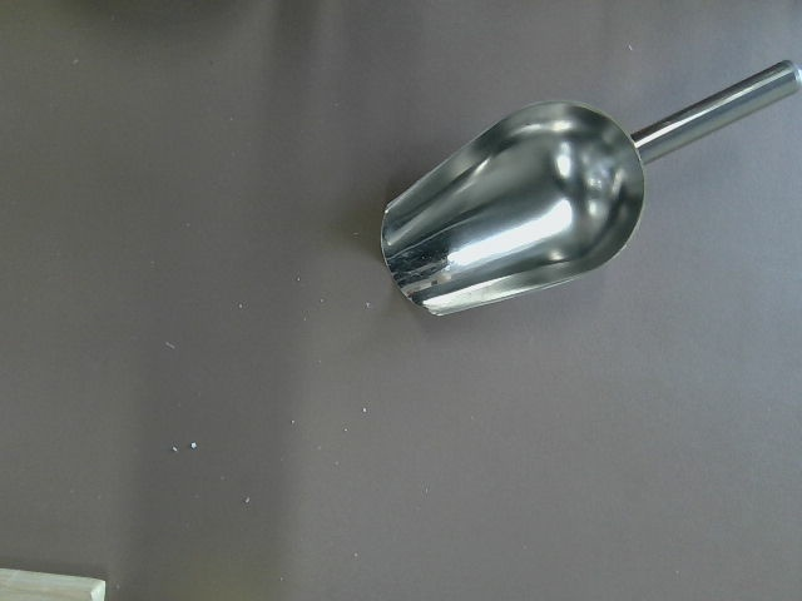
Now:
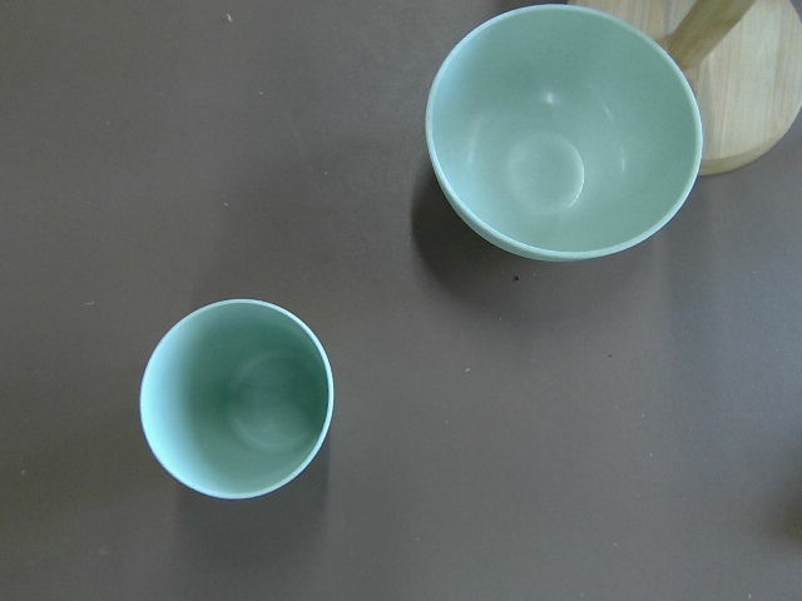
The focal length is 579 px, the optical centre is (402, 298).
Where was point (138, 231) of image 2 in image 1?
out of view
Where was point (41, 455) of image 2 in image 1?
out of view
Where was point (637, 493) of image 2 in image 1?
[215, 185]
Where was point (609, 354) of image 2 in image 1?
[211, 62]
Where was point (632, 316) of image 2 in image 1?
[238, 29]
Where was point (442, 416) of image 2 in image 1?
[49, 100]
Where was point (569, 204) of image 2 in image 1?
out of view
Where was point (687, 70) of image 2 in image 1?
out of view
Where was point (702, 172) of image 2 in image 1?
out of view
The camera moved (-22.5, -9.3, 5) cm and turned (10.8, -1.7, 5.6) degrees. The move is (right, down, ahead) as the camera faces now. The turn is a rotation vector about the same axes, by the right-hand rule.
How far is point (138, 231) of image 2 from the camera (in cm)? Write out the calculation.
Same point in image 1: out of view, so can't triangulate
Depth ~ 32.3 cm
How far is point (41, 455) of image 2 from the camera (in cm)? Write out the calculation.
Same point in image 1: out of view, so can't triangulate
Depth ~ 29.9 cm
